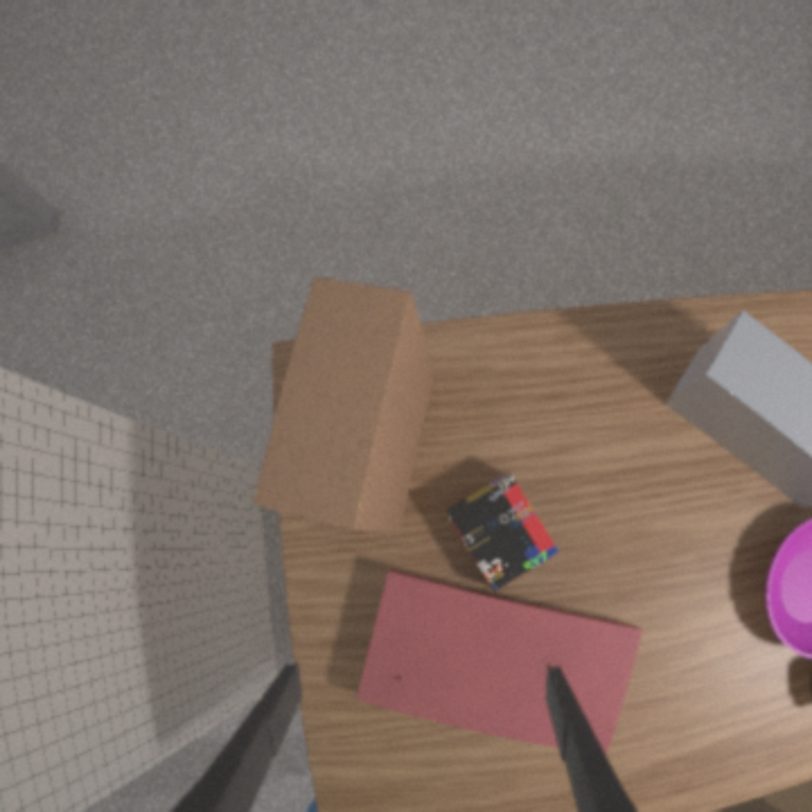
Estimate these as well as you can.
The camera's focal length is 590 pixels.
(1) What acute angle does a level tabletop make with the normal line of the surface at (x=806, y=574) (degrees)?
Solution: 90°
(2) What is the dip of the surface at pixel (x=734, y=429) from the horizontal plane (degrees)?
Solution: 90°
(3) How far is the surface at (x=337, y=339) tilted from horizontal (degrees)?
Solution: 0°
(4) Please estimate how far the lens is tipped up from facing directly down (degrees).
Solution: 14°
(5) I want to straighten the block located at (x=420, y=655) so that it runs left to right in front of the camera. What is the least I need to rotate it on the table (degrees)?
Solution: 15°
